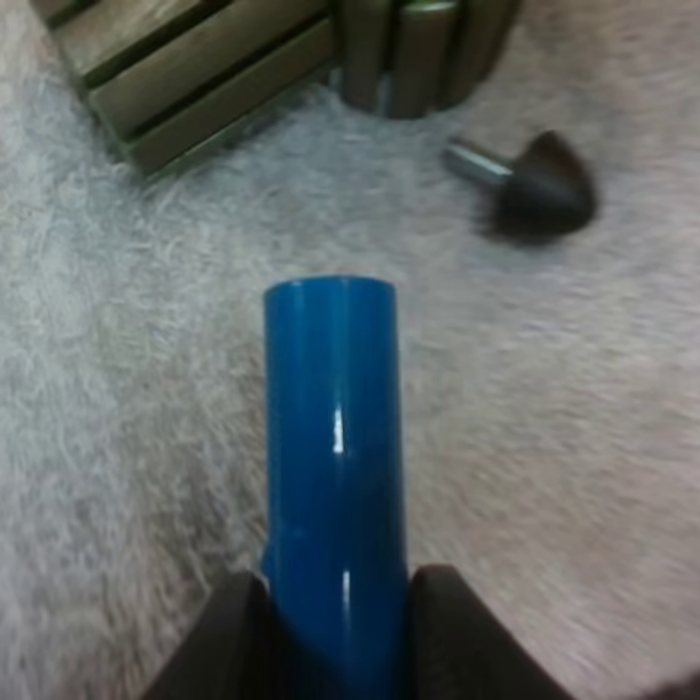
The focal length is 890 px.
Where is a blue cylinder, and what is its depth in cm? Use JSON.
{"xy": [334, 568], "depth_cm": 9.0}
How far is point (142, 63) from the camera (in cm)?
14.0
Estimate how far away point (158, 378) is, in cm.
16.9
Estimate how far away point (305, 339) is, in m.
0.096
